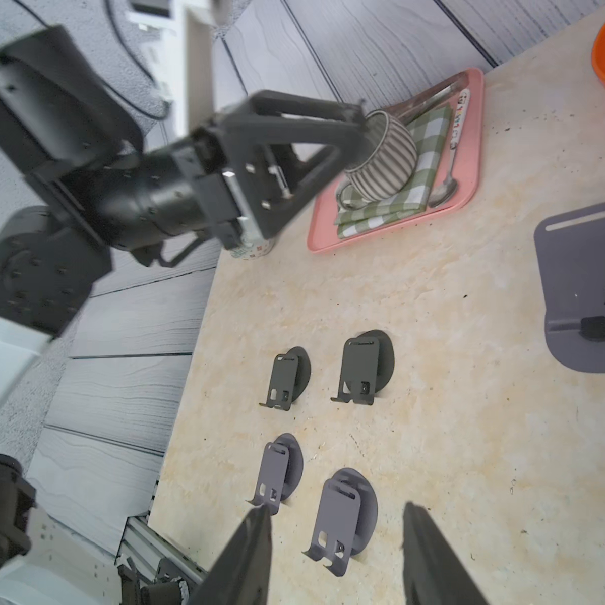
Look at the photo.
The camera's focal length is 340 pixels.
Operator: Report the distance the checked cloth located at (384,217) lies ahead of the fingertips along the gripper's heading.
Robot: Around 44.5 cm
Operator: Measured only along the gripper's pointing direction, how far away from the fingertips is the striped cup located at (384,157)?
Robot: Around 42.0 cm
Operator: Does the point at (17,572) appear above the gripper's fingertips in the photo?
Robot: No
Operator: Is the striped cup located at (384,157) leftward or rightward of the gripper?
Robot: Right
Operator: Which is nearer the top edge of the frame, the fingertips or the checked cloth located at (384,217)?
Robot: The checked cloth located at (384,217)
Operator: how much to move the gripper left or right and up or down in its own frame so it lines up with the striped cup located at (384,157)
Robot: Right: 5.6 cm / up: 6.9 cm
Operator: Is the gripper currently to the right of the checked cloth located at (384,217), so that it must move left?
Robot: No
